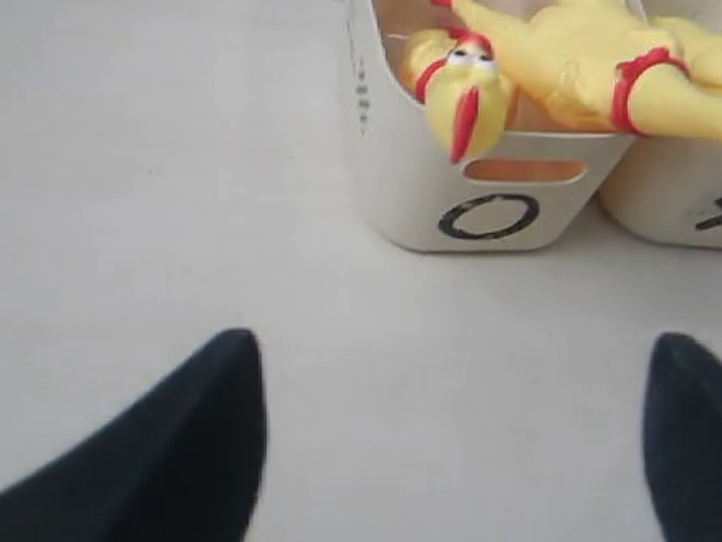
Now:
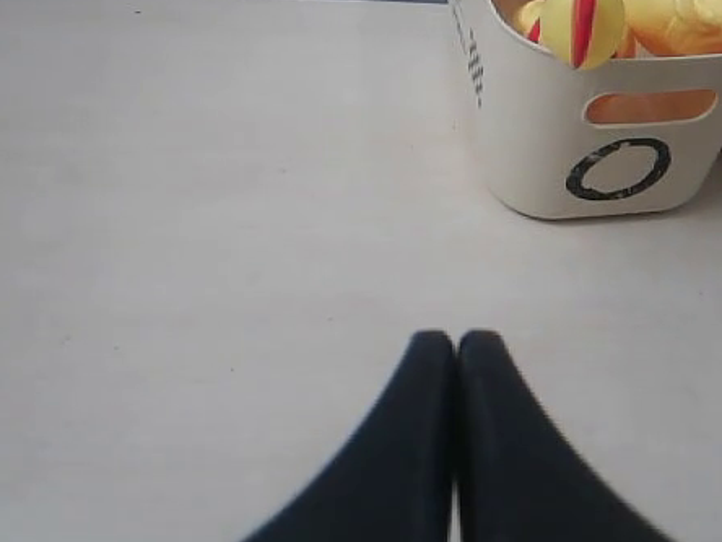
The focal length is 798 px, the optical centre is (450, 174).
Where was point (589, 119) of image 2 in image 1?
[466, 175]
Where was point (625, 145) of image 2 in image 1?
[497, 198]
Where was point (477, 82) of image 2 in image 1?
[362, 111]
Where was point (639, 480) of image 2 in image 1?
[469, 525]
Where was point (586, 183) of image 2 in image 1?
[457, 225]
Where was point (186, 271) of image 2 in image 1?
[37, 282]
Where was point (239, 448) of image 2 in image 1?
hidden
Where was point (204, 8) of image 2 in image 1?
out of view
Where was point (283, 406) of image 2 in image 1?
hidden
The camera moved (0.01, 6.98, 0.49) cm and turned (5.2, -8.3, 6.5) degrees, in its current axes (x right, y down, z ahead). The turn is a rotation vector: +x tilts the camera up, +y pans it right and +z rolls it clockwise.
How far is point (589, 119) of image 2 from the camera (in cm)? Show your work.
Same point in image 1: (466, 175)
Lens distortion: small
Without the rotation = (466, 175) rotated by (-5.2, 8.3, -6.5) degrees = (587, 240)
Parallax in y = 240 − 119 = 121 px
Pixels from centre = 240 − 174 = 66 px
Depth = (focal length × move down − pixels from centre × move ahead) ÷ parallax = (798 × 6.98 − 66 × 0.49) ÷ 121 = (5570.04 − 32.34) ÷ 121 = 5537.7 ÷ 121 = 45.8 cm
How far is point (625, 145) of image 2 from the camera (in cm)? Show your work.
Same point in image 1: (497, 198)
Lens distortion: small
Without the rotation = (497, 198) rotated by (-5.2, 8.3, -6.5) degrees = (622, 260)
Parallax in y = 260 − 145 = 115 px
Pixels from centre = 260 − 174 = 86 px
Depth = (focal length × move down − pixels from centre × move ahead) ÷ parallax = (798 × 6.98 − 86 × 0.49) ÷ 115 = (5570.04 − 42.14) ÷ 115 = 5527.9 ÷ 115 = 48.1 cm
